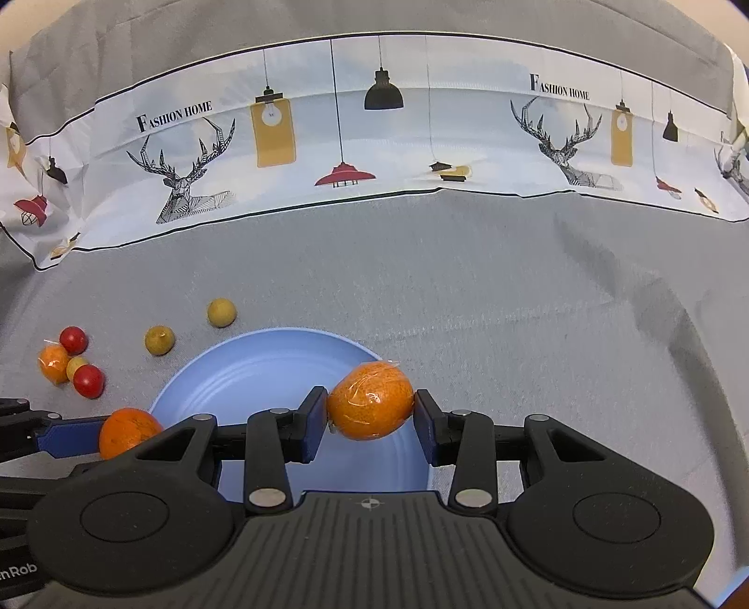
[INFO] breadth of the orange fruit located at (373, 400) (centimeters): 3.5
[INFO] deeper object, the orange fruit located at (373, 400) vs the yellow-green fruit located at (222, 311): yellow-green fruit
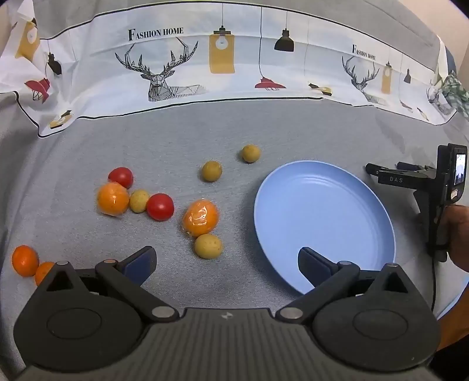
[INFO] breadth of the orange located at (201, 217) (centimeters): 3.5
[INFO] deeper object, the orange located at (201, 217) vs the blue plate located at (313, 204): blue plate
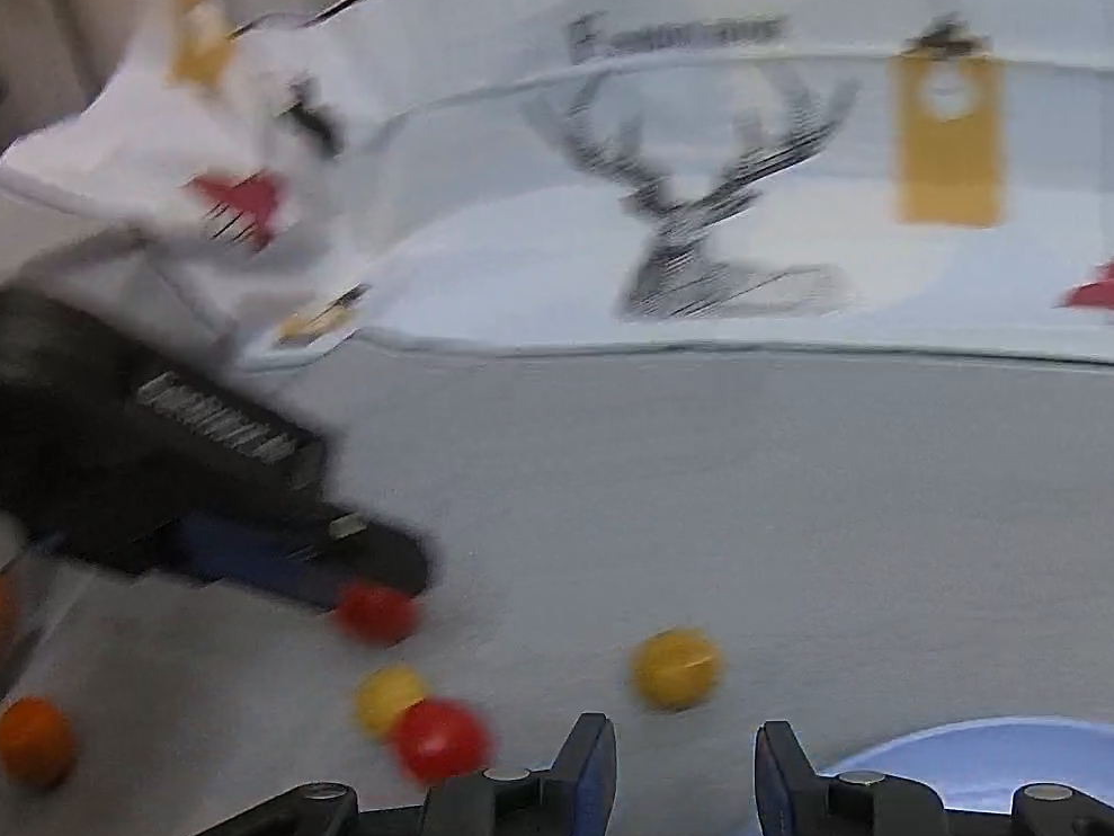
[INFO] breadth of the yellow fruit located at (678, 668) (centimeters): 3.1
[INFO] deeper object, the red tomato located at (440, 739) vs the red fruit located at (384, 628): red fruit
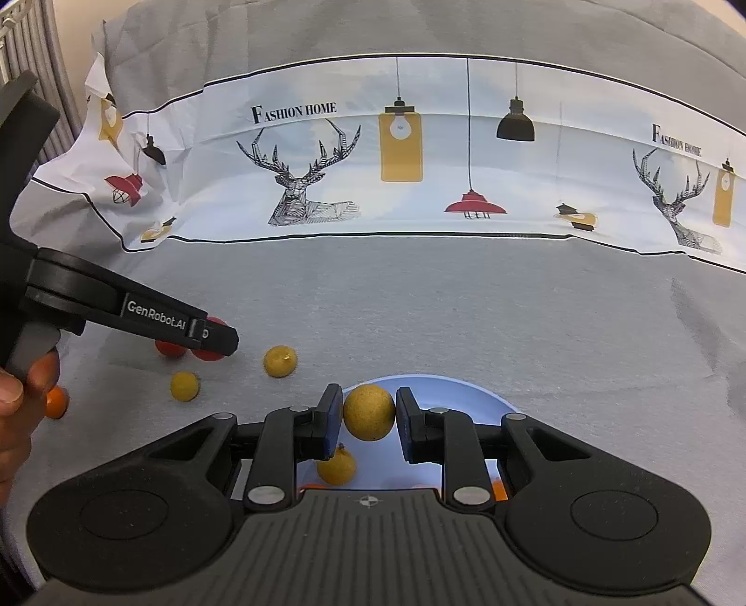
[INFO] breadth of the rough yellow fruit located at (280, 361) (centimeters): 2.9
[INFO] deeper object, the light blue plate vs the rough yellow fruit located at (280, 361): rough yellow fruit
